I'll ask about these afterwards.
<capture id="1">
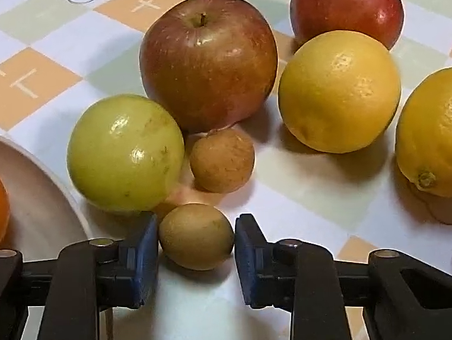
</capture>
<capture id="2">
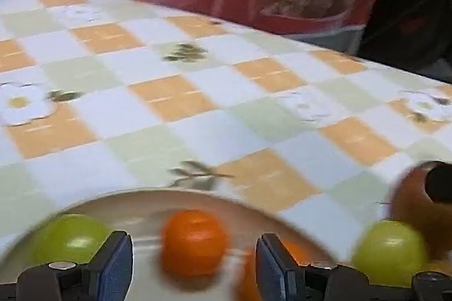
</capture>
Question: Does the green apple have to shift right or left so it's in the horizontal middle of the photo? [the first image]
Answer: right

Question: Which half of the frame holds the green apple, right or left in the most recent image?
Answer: right

